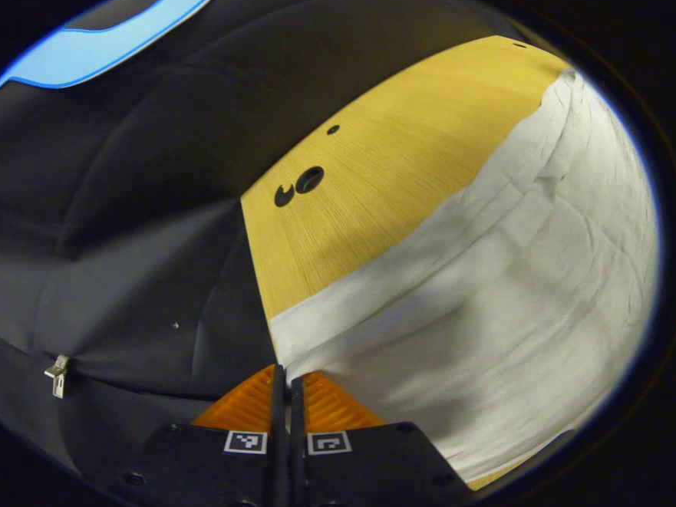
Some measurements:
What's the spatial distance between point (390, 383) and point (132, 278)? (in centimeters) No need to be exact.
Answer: 45 centimeters
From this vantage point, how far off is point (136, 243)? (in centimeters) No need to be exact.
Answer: 33 centimeters
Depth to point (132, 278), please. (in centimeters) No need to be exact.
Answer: 33 centimeters
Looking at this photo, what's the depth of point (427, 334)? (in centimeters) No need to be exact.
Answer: 16 centimeters
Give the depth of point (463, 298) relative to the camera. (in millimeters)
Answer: 161 millimeters
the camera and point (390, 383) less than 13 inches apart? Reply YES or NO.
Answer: YES
